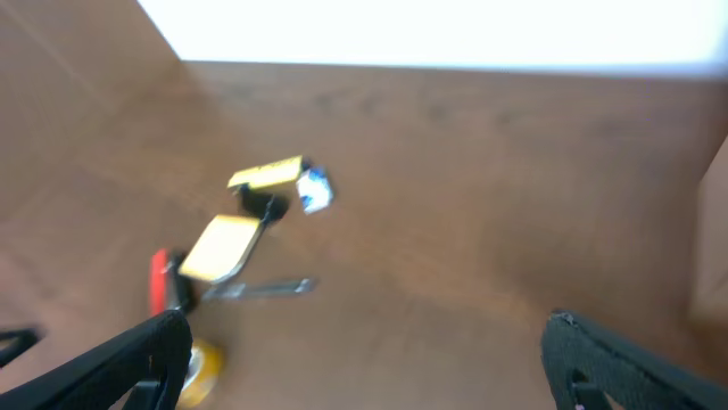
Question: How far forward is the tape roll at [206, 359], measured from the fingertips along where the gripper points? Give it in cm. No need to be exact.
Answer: 20 cm

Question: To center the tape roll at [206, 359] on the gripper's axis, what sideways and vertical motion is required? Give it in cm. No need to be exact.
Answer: left by 16 cm / down by 22 cm

